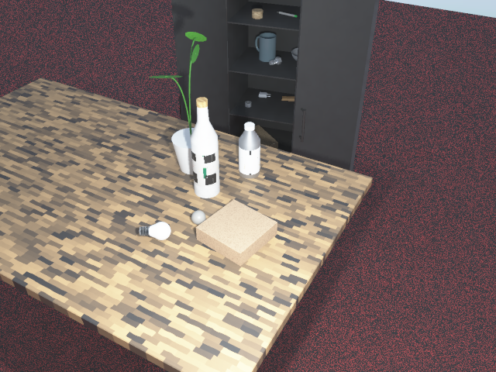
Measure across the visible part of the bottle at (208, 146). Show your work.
True span ≈ 7.3 cm
Edge pixels: (191, 148), (218, 146)
Apparent span = sqrt((218 - 191)^2 + (148 - 146)^2) = 27 px
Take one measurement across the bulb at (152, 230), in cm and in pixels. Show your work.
True span ≈ 8.0 cm
Edge pixels: (139, 230), (170, 230)
Apparent span = 170 - 139 = 31 px
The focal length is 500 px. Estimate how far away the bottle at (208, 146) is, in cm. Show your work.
Distance = focal length * true span / apparent span = 500 * 7.3 / 27 = 135.2 cm
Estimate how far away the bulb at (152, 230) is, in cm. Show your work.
Distance = focal length * true span / apparent span = 500 * 8.0 / 31 = 129.0 cm
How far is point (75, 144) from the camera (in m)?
1.708
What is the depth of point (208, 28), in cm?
208.2
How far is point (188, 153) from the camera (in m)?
1.504
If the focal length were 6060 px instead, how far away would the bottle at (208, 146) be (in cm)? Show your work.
Distance = focal length * true span / apparent span = 6060 * 7.3 / 27 = 1638.4 cm
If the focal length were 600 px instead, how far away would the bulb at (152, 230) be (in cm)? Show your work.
Distance = focal length * true span / apparent span = 600 * 8.0 / 31 = 154.8 cm
